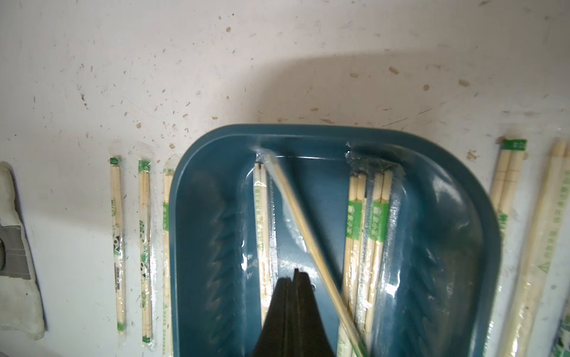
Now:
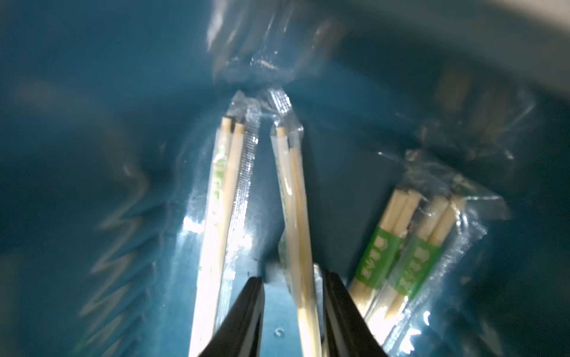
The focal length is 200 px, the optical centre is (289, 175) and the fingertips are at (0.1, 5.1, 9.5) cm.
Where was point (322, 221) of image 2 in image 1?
[317, 209]
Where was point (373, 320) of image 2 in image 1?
[367, 264]
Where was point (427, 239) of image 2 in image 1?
[379, 200]
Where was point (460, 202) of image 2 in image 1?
[390, 174]
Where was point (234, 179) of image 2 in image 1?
[265, 191]
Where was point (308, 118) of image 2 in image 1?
[293, 150]
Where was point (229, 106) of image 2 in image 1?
[256, 157]
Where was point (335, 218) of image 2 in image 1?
[324, 205]
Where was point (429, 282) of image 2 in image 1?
[390, 228]
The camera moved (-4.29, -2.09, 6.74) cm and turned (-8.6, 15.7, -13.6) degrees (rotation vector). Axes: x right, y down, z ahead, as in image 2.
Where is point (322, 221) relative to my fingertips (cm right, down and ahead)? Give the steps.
In image 1: (317, 209)
Lens distortion: small
With the camera's turn undone = (317, 209) rotated by (8.6, -15.7, 13.6) degrees = (257, 178)
Disparity in x = 257 - 322 = -65 px
Pixels from centre = 257 - 289 = -32 px
Depth = (focal length × move right - pixels from centre × move ahead) / disparity = (200 × (-4.29) - (-32) × 6.74) / (-65) = (-858 - (-215.68)) / (-65) = -642.32 / (-65) = 9.9 cm
Right of the camera ≈ 1.6 cm
Down from the camera ≈ 2.1 cm
Offset = (right, down, depth) - fingertips = (1.6, 2.1, 9.9) - (0.1, 5.1, 9.5) = (1.5, -3.0, 0.4) cm
Would the fingertips close on that exact spot? no
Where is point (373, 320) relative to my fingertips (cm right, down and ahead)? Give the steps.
In image 1: (367, 264)
Lens distortion: small
With the camera's turn undone = (367, 264) rotated by (8.6, -15.7, 13.6) degrees = (290, 235)
Disparity in y = 235 - 320 = -85 px
Pixels from centre = 235 - 175 = 60 px
Depth = (focal length × move down - pixels from centre × move ahead) / disparity = (200 × (-2.09) - 60 × 6.74) / (-85) = (-418 - 404.4) / (-85) = -822.4 / (-85) = 9.7 cm
Right of the camera ≈ 4.1 cm
Down from the camera ≈ 6.6 cm
Offset = (right, down, depth) - fingertips = (4.1, 6.6, 9.7) - (0.1, 5.1, 9.5) = (4.0, 1.5, 0.2) cm
Would the fingertips close on that exact spot? maybe
